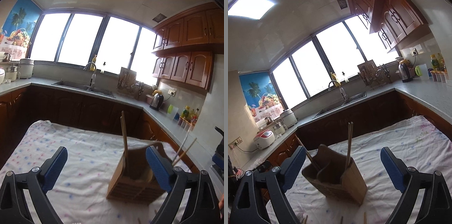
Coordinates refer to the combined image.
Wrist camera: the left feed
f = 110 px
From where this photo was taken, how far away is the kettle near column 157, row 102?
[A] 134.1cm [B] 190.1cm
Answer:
[A]
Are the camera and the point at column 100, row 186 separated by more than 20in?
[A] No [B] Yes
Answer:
[A]
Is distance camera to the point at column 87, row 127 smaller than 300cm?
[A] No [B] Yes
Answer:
[B]
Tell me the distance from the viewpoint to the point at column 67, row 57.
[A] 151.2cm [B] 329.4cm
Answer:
[A]
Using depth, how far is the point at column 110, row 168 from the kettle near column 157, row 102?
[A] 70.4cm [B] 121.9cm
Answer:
[B]
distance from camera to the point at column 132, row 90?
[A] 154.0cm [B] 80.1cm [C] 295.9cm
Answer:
[A]
